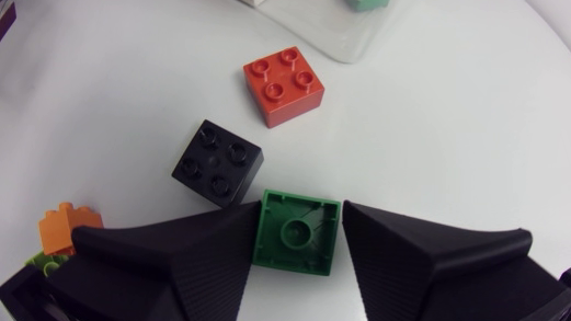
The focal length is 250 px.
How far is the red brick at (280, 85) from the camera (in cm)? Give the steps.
Physical span: about 3.2 cm
Opposite edges: (254, 98), (312, 71)
Apparent span = sqrt((312 - 254)^2 + (98 - 71)^2) = 64 px
Distance = focal length * physical span / apparent span = 250 * 3.2 / 64 = 12.5 cm
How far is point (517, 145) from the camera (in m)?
0.147
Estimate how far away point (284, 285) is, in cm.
10.6
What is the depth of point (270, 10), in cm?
16.0
